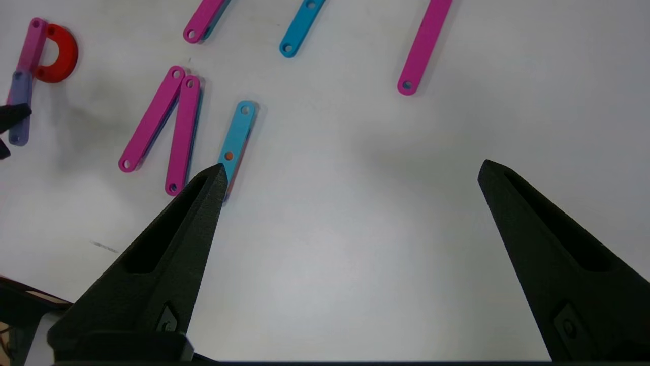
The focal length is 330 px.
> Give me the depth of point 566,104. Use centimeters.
30.7 cm
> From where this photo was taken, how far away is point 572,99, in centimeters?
30.6 cm
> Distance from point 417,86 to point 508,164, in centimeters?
11.3 cm
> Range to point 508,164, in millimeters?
311 mm
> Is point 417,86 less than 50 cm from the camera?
Yes
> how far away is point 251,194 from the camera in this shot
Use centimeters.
34.6 cm
